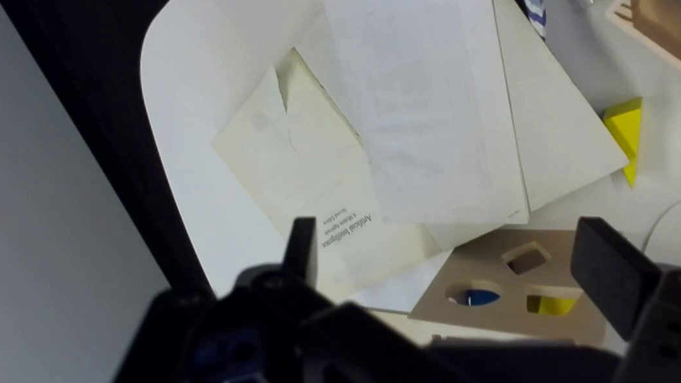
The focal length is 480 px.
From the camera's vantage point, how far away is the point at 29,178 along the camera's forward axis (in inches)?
76.24

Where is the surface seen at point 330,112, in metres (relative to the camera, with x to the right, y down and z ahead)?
(-0.010, -0.075, 0.450)

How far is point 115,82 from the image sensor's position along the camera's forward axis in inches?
80.57

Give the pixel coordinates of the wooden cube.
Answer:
(513, 290)

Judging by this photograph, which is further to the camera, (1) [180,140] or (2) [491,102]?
(1) [180,140]

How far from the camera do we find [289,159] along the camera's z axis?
506mm

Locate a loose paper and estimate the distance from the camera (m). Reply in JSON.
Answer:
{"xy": [428, 101], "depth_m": 0.387}

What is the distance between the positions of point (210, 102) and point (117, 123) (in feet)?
5.871

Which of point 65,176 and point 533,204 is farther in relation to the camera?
point 65,176

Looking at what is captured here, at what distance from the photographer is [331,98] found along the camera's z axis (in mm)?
442

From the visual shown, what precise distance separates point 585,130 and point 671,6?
94 mm

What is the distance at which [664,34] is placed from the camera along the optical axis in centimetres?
31.2

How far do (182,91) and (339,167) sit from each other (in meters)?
0.263

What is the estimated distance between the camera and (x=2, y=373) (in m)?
1.667

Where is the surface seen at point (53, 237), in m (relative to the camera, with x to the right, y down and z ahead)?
(-1.135, 0.180, 1.928)

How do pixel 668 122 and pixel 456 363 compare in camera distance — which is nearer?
pixel 456 363

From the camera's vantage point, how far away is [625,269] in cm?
12.7

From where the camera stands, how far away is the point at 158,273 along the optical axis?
2194 mm

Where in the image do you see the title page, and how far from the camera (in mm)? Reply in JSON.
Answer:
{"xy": [324, 186], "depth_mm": 497}

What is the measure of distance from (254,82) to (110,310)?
1790 millimetres
